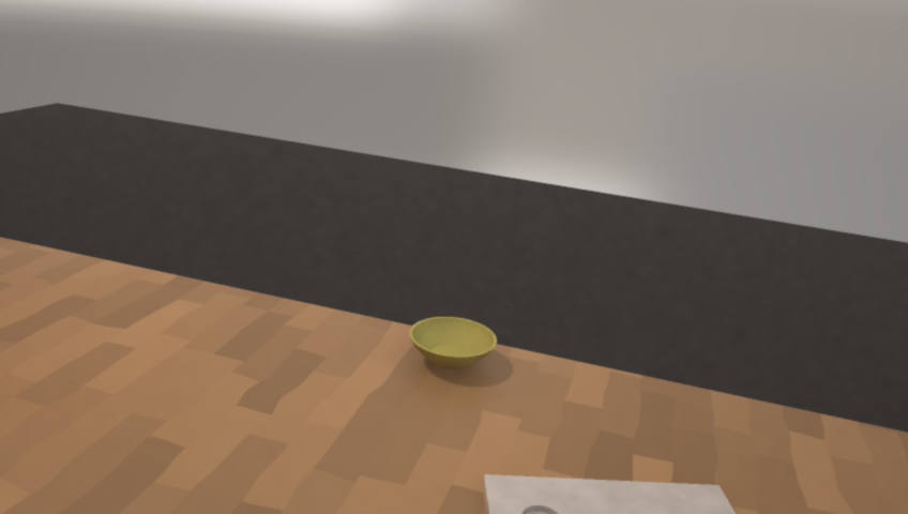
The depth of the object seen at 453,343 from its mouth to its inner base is 2.0 cm.
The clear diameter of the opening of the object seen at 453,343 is 7.6 cm.
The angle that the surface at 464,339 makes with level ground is 42 degrees.
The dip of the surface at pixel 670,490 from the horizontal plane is 0 degrees.
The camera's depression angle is 21 degrees.
